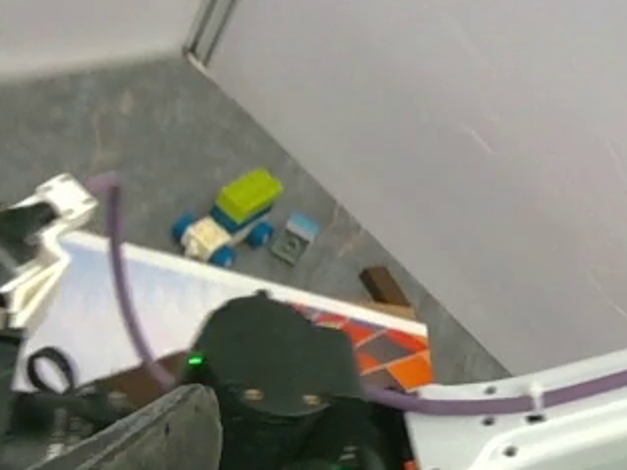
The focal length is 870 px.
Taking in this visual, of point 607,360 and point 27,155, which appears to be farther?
point 27,155

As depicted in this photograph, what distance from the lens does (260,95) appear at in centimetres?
111.1

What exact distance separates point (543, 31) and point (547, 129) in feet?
0.327

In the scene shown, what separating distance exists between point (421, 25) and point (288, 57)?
195mm

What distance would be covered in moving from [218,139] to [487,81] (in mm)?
312

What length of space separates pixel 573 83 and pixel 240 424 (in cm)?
65.6

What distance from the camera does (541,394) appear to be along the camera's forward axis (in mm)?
394

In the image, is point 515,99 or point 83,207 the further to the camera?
point 515,99

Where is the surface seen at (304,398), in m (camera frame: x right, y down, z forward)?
(-0.002, 0.059, 0.318)

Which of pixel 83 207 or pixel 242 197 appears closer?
pixel 83 207

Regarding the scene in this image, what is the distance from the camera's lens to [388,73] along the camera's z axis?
99.7 cm

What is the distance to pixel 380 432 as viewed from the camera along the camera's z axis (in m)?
0.392

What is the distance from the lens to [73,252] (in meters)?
0.811

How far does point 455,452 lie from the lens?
0.384 m

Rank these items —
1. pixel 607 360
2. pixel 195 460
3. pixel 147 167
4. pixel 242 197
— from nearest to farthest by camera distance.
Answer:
pixel 195 460 → pixel 607 360 → pixel 242 197 → pixel 147 167

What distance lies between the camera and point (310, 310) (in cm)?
87.5

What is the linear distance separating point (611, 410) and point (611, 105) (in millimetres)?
527

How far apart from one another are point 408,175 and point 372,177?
5.2 cm

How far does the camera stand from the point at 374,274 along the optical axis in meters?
0.958

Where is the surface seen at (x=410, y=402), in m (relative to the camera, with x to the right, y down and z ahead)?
(0.045, 0.078, 0.399)

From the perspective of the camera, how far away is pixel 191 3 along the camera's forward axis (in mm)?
1095

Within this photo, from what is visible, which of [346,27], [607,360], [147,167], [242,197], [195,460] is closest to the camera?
[195,460]

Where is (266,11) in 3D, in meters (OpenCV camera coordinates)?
(-0.051, -0.267, 1.086)
